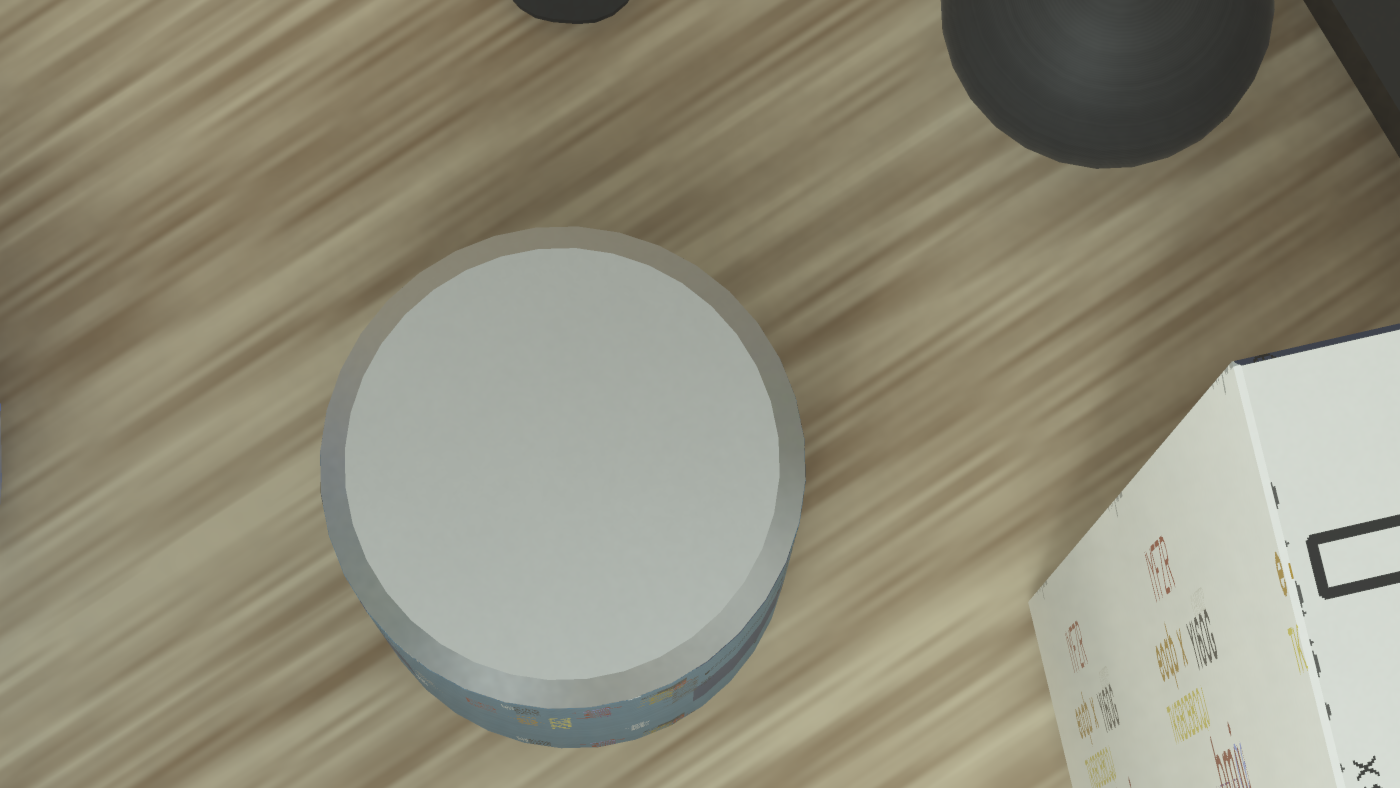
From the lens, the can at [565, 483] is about 730 mm away.
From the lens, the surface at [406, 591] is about 727 mm away.
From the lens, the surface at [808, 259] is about 846 mm away.
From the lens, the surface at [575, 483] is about 730 mm away.
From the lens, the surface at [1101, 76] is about 799 mm away.
